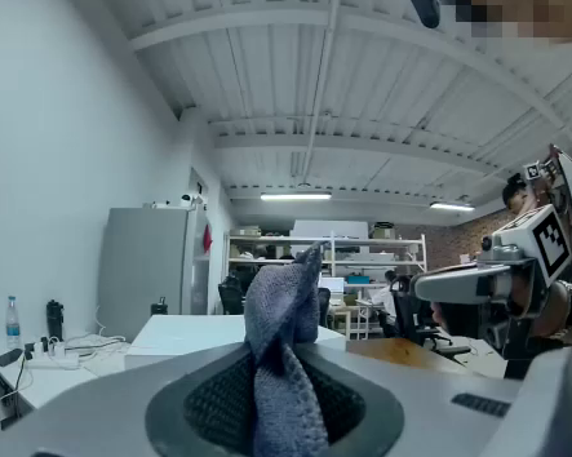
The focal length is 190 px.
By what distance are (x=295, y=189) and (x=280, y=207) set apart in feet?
1.623

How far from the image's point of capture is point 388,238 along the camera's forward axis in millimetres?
3588

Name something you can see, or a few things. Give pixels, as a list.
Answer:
- cloth [282, 371]

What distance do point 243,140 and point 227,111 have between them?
1.410ft

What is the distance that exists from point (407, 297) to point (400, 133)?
6.774ft

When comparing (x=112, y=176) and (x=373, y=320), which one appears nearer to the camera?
(x=112, y=176)

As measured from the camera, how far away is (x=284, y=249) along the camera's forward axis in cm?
382.5

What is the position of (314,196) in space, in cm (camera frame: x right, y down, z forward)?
(46.9, -52.4, 322.2)

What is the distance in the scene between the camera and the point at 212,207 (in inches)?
91.76

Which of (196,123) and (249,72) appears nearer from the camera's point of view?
(249,72)

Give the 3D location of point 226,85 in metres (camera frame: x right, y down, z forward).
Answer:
(-0.553, -1.428, 1.673)

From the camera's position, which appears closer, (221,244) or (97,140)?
(97,140)

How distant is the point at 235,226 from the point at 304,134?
2.730 meters

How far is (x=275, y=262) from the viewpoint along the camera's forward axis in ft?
11.100

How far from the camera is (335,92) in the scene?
5.857 ft

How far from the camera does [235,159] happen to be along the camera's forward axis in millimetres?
2958

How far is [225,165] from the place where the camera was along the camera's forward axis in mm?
3135

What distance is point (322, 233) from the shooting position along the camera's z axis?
4224 millimetres
